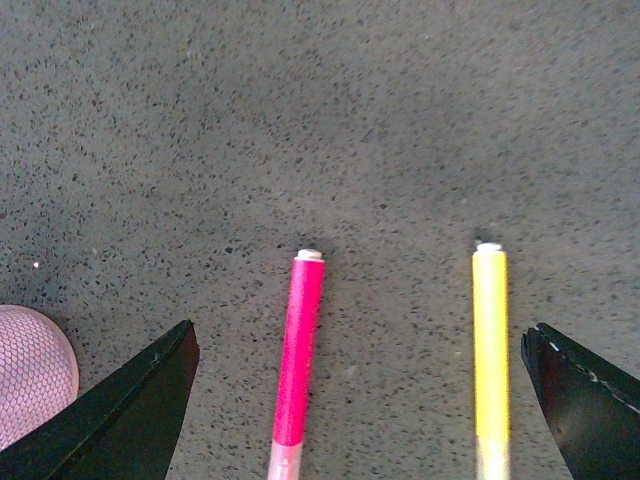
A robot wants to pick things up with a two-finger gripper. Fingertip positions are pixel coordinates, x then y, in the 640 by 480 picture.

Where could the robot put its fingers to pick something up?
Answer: [[456, 340], [518, 347]]

